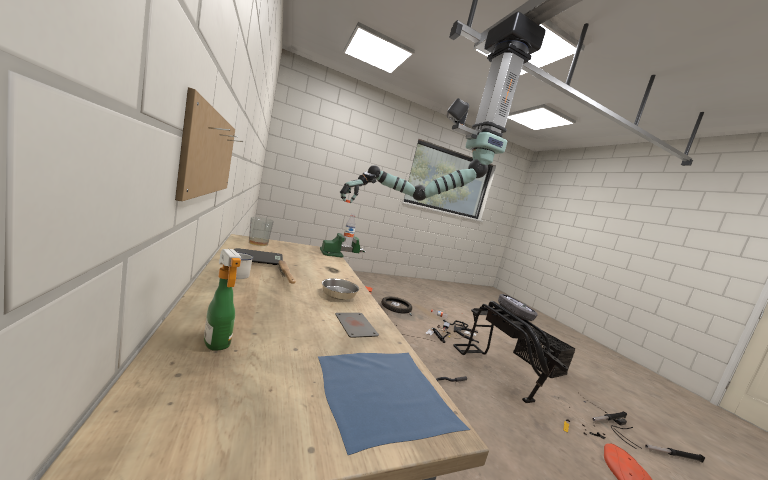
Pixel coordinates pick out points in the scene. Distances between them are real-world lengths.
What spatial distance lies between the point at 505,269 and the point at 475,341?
307.7 cm

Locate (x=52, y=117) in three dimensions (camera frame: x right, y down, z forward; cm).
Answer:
(-32.3, -11.9, 26.3)

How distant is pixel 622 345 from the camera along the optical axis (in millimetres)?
3669

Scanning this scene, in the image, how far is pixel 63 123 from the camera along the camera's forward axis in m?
0.28

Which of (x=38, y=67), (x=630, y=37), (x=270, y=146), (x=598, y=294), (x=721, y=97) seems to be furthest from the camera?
(x=598, y=294)

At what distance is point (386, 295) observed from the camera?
150.03 inches

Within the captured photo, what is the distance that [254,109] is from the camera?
178.7cm

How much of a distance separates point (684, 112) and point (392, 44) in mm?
3149

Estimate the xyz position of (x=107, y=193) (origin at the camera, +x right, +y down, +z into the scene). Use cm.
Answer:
(-37.8, -6.4, 37.0)

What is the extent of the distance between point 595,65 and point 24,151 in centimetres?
347.1

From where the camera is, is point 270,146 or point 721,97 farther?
point 270,146

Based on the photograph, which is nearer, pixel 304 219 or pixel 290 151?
pixel 290 151

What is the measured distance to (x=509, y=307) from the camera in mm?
2382

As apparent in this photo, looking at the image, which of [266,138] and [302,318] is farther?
[266,138]

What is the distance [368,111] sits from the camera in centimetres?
411.3

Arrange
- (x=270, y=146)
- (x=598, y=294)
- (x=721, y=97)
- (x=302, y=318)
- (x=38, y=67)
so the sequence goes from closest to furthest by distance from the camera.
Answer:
(x=38, y=67) → (x=302, y=318) → (x=721, y=97) → (x=270, y=146) → (x=598, y=294)

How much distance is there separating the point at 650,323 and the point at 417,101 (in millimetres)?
4411

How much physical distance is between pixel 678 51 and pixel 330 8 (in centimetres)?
287.3

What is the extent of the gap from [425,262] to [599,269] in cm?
266.4

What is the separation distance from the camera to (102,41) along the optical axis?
1.031ft

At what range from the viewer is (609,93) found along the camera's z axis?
2.82 meters

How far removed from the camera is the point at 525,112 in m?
3.64

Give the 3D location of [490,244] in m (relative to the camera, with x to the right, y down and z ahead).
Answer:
(2.193, 0.093, 5.567)
